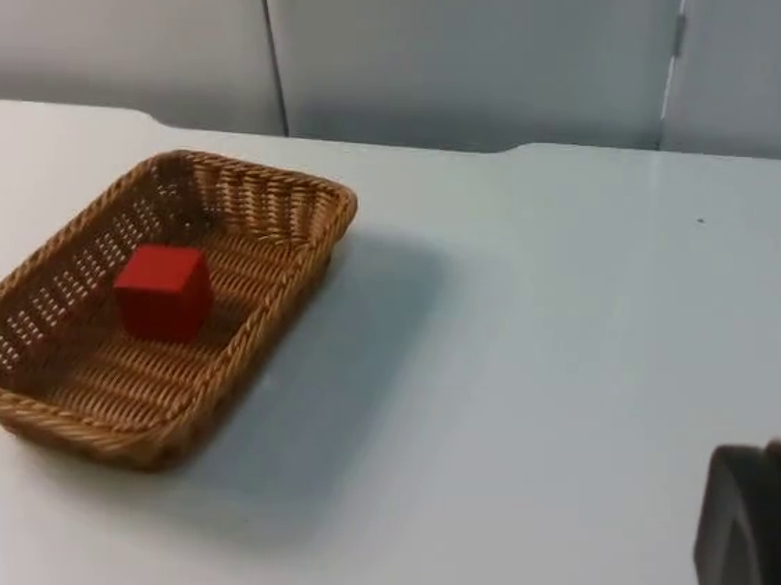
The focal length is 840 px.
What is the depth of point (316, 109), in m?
0.931
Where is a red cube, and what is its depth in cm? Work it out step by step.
Pixel: (161, 286)
Edges: (114, 288), (212, 297)
Size in the image = sqrt((212 - 114)^2 + (297 - 288)^2) = 98 px
Physical size: about 7.2 cm
Distance from the camera = focal length * physical size / size in the image = 840 * 7.2 / 98 = 61.7 cm
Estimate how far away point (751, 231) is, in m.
0.758
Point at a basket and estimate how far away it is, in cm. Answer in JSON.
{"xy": [106, 396], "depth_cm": 59.6}
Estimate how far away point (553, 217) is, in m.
0.776
